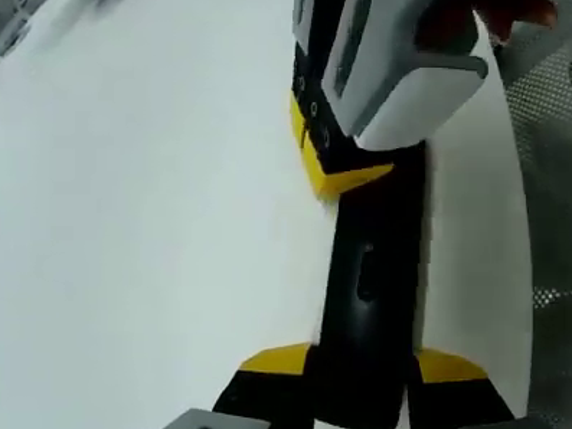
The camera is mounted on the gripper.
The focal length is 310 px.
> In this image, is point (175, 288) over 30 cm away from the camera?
No.
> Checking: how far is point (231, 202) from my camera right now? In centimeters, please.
16.2 cm.
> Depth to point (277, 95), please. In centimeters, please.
17.6 cm.
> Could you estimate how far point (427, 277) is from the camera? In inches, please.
5.0 in.
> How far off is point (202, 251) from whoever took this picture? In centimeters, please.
15.8 cm.
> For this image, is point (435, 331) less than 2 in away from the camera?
No.
